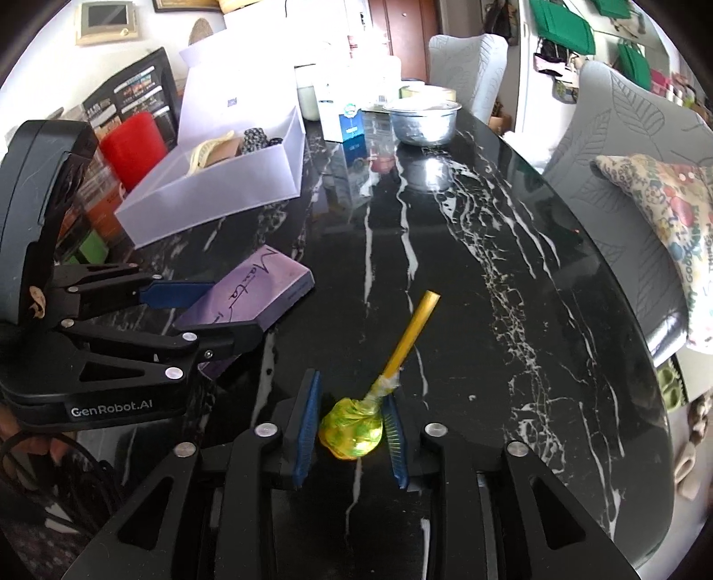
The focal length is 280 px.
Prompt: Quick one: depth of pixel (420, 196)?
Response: 230 mm

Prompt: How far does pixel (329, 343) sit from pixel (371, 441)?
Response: 67 mm

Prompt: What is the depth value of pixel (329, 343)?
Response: 153 mm

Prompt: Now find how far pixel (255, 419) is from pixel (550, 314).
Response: 186 mm

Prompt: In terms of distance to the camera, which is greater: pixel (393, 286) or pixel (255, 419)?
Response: pixel (393, 286)

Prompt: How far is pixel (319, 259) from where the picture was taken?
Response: 195 mm

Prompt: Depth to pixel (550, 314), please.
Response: 141 mm

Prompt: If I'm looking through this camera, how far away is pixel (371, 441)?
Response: 97 mm

